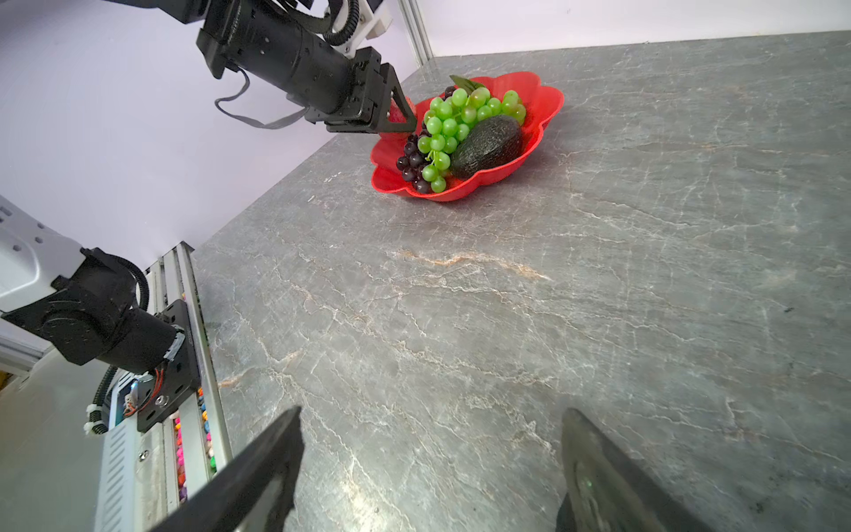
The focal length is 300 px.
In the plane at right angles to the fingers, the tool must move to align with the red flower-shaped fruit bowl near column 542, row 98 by six inches right and three inches up.
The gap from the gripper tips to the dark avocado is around twelve inches.
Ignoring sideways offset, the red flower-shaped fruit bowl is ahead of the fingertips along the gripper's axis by fourteen inches.
